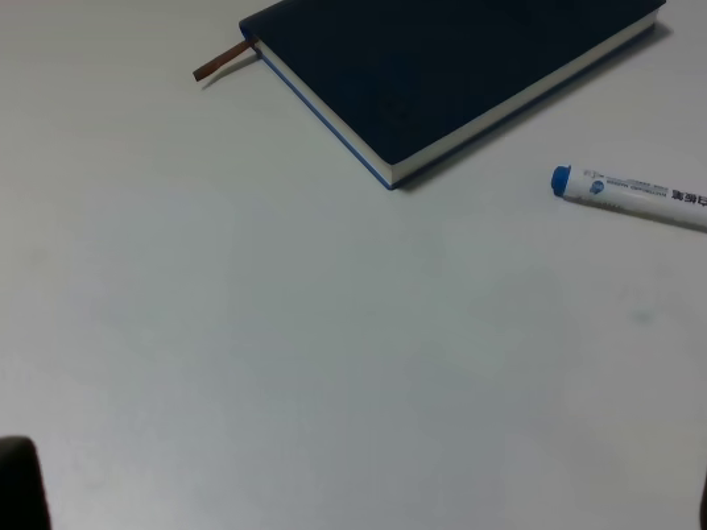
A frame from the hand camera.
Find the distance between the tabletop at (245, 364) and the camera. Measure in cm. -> 38.8 centimetres
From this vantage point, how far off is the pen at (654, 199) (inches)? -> 16.7 inches
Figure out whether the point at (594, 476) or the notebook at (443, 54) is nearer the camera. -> The point at (594, 476)
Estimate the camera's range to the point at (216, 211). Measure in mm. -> 443 millimetres
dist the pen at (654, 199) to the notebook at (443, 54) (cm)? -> 14.9 centimetres
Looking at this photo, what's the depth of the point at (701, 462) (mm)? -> 357 millimetres
